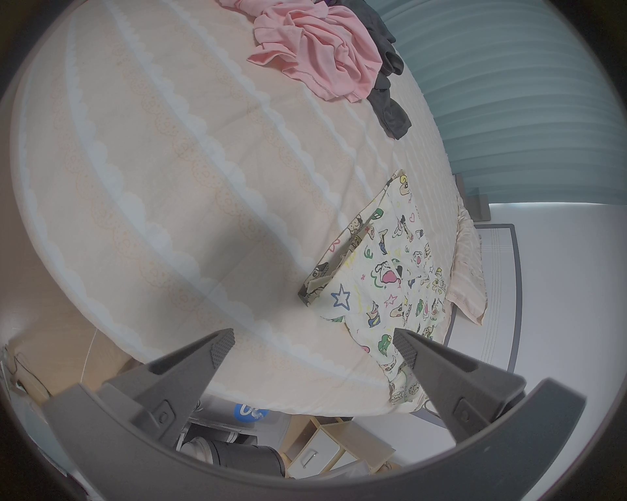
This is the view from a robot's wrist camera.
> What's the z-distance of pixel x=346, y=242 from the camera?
204 millimetres
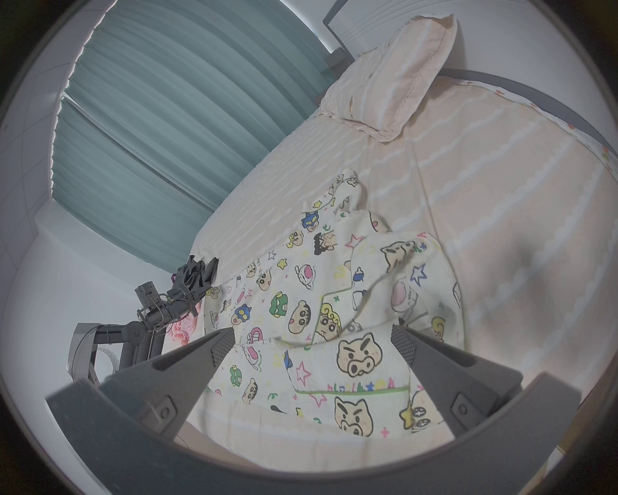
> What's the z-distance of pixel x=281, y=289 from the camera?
305 millimetres
